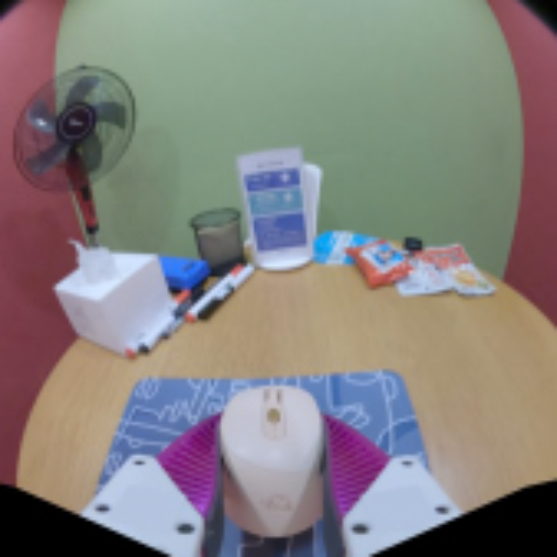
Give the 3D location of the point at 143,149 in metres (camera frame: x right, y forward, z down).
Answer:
(-0.594, 1.099, -0.593)

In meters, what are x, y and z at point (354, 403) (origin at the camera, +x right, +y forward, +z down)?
(0.074, 0.253, 0.119)

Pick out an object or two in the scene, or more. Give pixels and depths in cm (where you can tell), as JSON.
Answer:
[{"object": "upright white-and-blue package", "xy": [278, 209], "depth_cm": 45.9}, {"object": "grey patterned mouse mat", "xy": [377, 403], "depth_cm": 24.8}, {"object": "dark mesh cup", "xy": [219, 238]}, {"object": "round wooden bench", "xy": [479, 354], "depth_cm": 28.6}, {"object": "pale pink mouse", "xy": [271, 459], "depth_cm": 10.2}, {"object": "fan", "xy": [74, 126], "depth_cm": 59.2}]

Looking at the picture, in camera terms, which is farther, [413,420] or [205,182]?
[205,182]

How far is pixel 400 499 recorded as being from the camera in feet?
0.215

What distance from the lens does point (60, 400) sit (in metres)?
0.268

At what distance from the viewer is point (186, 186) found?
1199mm

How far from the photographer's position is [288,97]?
1.004 metres

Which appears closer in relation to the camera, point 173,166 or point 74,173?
point 74,173

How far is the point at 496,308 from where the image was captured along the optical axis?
0.357 m

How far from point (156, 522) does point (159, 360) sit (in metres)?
0.300

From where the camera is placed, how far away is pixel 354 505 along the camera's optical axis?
0.219 ft

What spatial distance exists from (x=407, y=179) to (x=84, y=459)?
139.2 cm

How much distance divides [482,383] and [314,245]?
0.402 m

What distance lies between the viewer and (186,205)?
124.7 centimetres

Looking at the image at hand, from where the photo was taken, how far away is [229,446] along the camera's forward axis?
10.7 cm

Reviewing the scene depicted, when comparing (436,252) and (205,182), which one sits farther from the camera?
(205,182)

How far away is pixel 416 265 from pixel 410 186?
35.20 inches
